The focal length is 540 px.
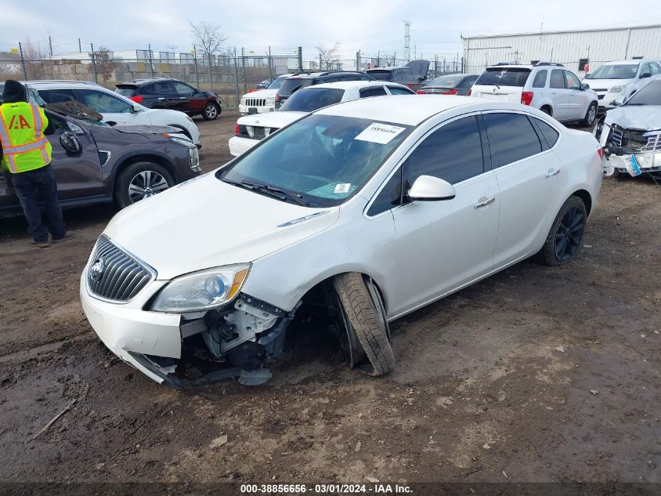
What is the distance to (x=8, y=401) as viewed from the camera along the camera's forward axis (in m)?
3.37

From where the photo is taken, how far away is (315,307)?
3.64 meters

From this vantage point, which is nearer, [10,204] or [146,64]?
[10,204]

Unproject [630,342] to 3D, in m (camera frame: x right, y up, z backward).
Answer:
(2.24, -0.70, -4.01)

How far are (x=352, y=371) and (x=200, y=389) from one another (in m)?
1.00

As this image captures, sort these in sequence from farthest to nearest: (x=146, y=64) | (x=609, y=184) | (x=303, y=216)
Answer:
(x=146, y=64) → (x=609, y=184) → (x=303, y=216)

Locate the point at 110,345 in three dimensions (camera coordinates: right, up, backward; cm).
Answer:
(-133, -59, -325)

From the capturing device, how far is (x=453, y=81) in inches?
646

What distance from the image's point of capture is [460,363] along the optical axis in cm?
374

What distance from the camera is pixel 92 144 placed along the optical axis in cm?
691

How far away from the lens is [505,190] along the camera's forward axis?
4.33 metres

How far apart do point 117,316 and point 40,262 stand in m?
3.32

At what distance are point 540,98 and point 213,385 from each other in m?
12.5

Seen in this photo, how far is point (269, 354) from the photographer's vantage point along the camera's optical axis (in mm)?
3285

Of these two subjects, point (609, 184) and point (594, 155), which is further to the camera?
point (609, 184)

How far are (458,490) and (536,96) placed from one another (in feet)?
40.9

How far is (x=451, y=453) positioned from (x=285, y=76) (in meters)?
17.9

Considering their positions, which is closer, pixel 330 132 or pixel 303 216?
pixel 303 216

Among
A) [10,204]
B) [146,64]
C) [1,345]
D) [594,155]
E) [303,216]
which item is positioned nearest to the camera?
[303,216]

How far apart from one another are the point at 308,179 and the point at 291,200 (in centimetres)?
31

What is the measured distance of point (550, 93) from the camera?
1375 cm

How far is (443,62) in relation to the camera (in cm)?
3972

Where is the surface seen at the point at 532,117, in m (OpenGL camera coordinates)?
(1.82, 1.18, -4.87)
